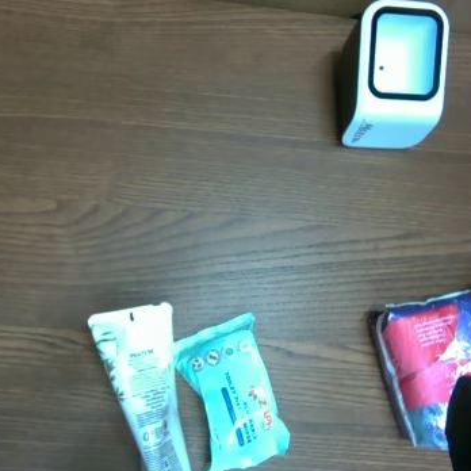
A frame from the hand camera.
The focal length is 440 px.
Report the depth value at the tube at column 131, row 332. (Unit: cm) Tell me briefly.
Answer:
The depth is 38.3 centimetres.
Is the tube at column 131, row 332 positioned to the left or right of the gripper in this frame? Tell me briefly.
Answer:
Hmm, left.
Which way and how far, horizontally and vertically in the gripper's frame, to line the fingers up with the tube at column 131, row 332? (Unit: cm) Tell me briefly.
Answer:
The gripper should go 6.9 centimetres left and 16.5 centimetres down.
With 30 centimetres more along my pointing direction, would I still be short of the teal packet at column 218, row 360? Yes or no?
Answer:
No.
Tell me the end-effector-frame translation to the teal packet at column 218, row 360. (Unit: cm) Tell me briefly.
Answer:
It's 0.7 centimetres right, 19.1 centimetres down and 23.3 centimetres forward.
